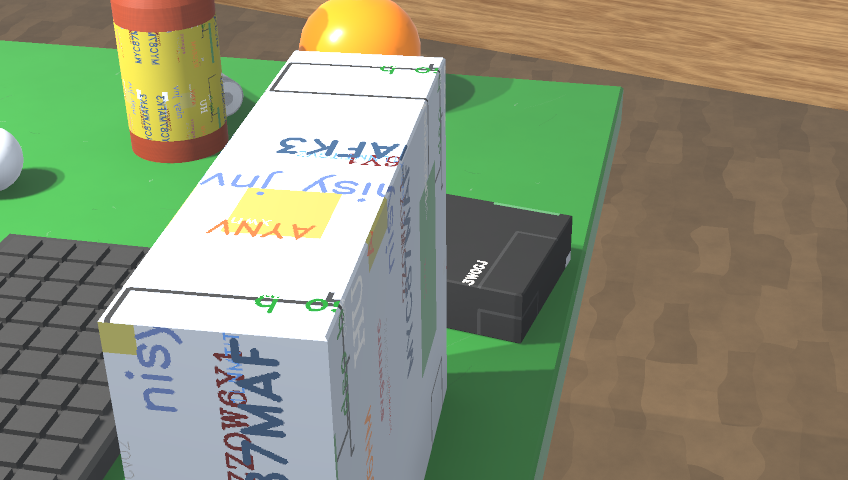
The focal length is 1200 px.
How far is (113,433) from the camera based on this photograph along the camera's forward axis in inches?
19.53

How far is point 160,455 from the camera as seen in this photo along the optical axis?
1.065 ft

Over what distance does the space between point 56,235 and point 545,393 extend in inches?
11.82

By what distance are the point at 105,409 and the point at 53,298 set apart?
9.7 cm

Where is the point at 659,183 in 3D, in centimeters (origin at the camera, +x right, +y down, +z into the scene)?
(51.2, -12.3, 260.6)

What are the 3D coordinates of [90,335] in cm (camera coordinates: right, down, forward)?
(-15.4, 4.4, 55.2)

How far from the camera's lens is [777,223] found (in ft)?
8.017

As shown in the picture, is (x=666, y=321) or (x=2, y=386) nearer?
(x=2, y=386)

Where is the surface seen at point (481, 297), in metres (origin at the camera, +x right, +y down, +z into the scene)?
(0.027, 0.027, 0.567)

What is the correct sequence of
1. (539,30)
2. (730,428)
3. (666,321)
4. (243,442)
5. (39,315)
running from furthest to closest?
(539,30)
(666,321)
(730,428)
(39,315)
(243,442)

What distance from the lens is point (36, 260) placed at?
0.612 m

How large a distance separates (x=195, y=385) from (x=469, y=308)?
0.274 metres

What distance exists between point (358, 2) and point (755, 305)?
156.2cm

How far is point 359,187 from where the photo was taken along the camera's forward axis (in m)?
0.367

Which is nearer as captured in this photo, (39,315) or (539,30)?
(39,315)

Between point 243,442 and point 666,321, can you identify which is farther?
point 666,321

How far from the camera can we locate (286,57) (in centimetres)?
329.7

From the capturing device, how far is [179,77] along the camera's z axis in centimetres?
72.2

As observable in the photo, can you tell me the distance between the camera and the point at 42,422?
0.497 meters

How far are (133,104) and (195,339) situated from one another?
1.522 ft

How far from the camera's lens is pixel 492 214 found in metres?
0.626

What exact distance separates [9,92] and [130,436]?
59.3cm

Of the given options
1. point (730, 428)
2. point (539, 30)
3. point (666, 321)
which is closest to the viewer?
point (730, 428)
